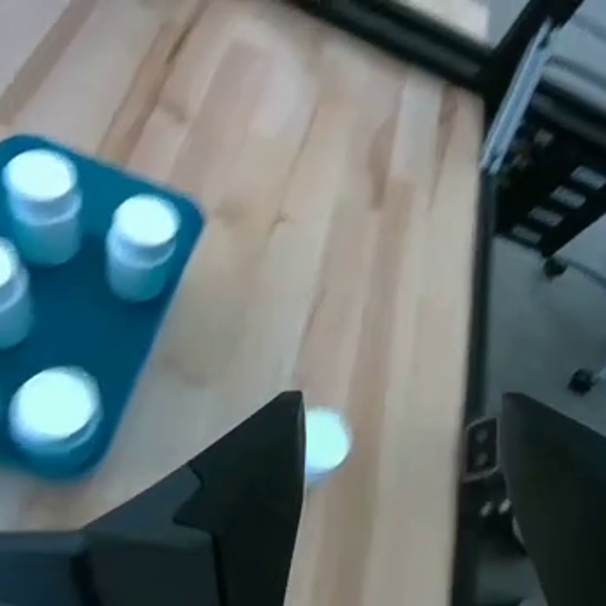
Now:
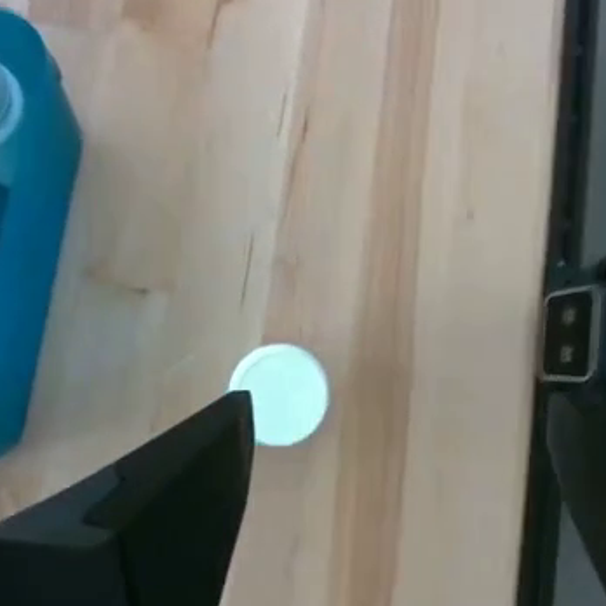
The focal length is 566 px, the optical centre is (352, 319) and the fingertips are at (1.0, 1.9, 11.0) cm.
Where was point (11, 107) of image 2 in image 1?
[170, 248]
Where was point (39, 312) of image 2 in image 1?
[130, 382]
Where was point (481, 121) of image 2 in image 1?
[426, 317]
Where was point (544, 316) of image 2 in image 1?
[464, 439]
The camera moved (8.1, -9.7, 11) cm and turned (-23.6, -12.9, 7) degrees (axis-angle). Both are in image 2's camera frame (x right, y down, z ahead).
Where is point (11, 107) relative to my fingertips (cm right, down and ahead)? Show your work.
Match in image 1: (170, 248)
Lens distortion: small
With the camera's turn undone = (170, 248) rotated by (23.6, 12.9, -7) degrees = (266, 12)
Parallax in x = 266 - 11 = 255 px
Pixels from centre = 266 - 352 = -86 px
Depth = (focal length * move right - pixels from centre * move ahead) / parallax = (566 * 8.1 - (-86) * 11) / 255 = (4584.6 - (-946)) / 255 = 5530.6 / 255 = 21.7 cm
Right of the camera ≈ -13.3 cm
Down from the camera ≈ -8.3 cm
Offset = (right, down, depth) - fingertips = (-13.3, -8.3, 21.7) - (1.0, 1.9, 11.0) = (-14.3, -10.2, 10.7) cm
Between the fingers? no
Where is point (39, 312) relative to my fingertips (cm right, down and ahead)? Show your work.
Match in image 1: (130, 382)
Lens distortion: small
With the camera's turn undone = (130, 382) rotated by (23.6, 12.9, -7) degrees = (259, 165)
Parallax in x = 259 - 39 = 220 px
Pixels from centre = 259 - 352 = -93 px
Depth = (focal length * move right - pixels from centre * move ahead) / parallax = (566 * 8.1 - (-93) * 11) / 220 = (4584.6 - (-1023)) / 220 = 5607.6 / 220 = 25.5 cm
Right of the camera ≈ -14.3 cm
Down from the camera ≈ -0.3 cm
Offset = (right, down, depth) - fingertips = (-14.3, -0.3, 25.5) - (1.0, 1.9, 11.0) = (-15.3, -2.2, 14.5) cm
Between the fingers? no
